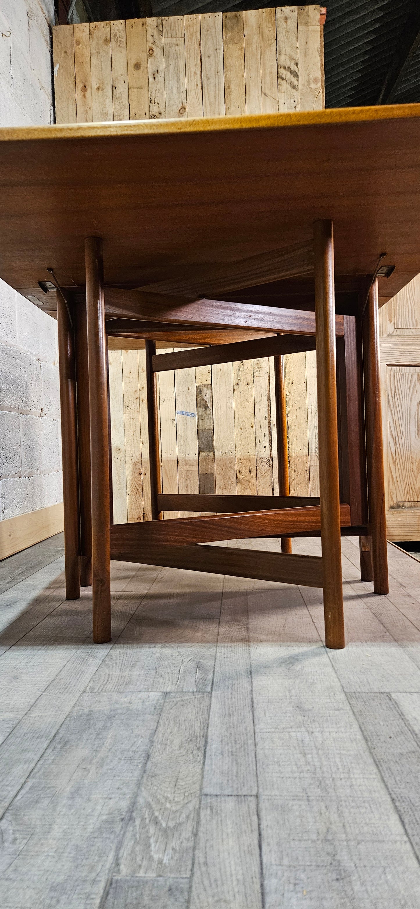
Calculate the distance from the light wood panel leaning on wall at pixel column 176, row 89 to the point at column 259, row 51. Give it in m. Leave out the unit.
0.3
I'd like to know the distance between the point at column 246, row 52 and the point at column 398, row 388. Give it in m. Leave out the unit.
1.4
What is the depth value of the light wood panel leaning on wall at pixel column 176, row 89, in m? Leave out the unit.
2.7
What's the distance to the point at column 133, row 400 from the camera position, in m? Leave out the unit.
2.9
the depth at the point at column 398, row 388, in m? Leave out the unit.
2.6
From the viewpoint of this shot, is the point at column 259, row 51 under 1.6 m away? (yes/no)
No.
